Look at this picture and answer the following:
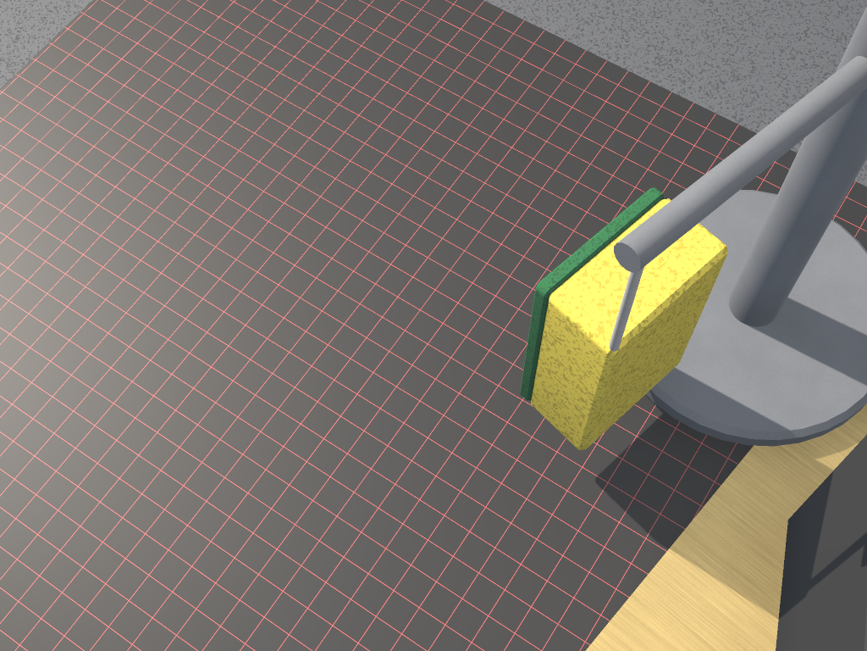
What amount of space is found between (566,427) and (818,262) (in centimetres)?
17.4

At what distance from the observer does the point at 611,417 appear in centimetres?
47.1

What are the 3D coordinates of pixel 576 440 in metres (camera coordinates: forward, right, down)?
(0.473, 0.061, 0.049)

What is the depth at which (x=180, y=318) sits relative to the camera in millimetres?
561

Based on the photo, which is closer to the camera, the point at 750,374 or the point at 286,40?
the point at 750,374

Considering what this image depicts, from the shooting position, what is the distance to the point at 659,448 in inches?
20.67

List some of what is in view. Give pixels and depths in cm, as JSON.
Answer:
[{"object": "sponge", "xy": [586, 319], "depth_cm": 39.7}]

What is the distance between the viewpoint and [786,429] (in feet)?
1.680

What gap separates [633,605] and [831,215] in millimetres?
189

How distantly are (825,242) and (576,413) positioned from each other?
7.51 inches

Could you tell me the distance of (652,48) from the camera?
165.5 cm

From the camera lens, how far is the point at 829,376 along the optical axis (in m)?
0.524

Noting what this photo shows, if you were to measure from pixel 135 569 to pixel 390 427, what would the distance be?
0.134 meters

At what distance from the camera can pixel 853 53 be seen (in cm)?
37.5

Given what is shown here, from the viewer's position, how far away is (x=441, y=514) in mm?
512

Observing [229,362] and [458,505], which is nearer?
[458,505]

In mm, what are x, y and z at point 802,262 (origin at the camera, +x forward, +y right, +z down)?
(483, 161, -28)

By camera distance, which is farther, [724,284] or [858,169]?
[724,284]
